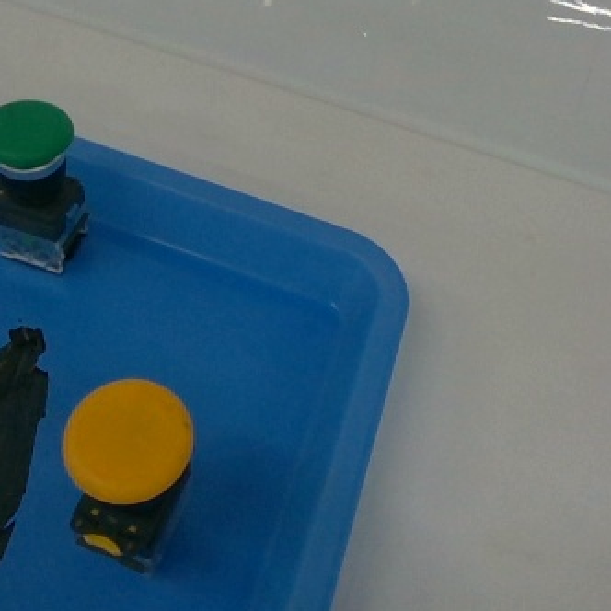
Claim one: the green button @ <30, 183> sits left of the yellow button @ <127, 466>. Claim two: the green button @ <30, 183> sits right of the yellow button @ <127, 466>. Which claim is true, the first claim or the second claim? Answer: the first claim
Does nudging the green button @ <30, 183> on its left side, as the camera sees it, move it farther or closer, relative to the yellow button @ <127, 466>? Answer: closer
